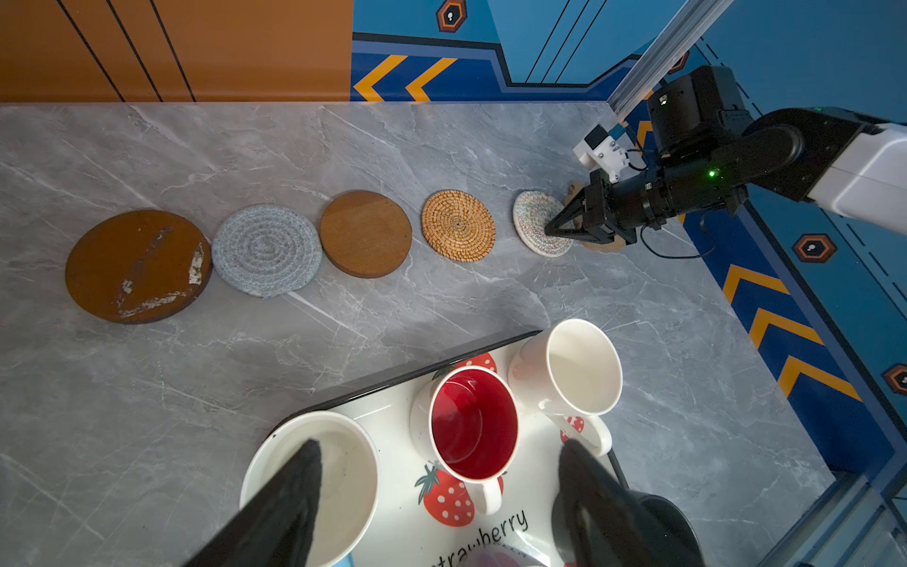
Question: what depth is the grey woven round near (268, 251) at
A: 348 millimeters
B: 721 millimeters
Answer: A

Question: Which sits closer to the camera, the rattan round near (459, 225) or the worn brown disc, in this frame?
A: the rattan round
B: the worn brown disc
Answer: B

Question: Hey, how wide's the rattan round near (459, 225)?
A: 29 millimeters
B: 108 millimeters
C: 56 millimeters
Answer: B

